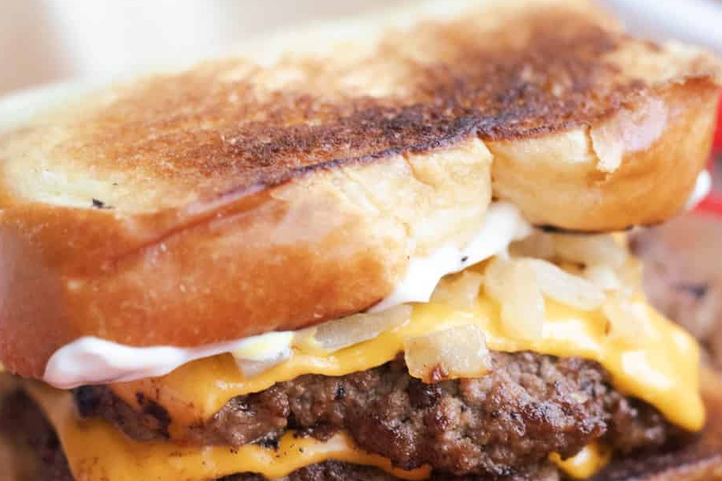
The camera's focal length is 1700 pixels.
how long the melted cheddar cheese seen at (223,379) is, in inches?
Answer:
3.7 inches
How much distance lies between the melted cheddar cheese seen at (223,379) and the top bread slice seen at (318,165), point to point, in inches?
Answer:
1.3 inches
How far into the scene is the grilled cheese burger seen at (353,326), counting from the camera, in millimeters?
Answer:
247 millimeters
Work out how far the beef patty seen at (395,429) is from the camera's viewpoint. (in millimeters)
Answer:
249 millimeters
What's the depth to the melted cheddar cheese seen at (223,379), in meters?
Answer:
0.243 meters
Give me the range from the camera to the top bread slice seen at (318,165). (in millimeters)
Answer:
240 millimeters
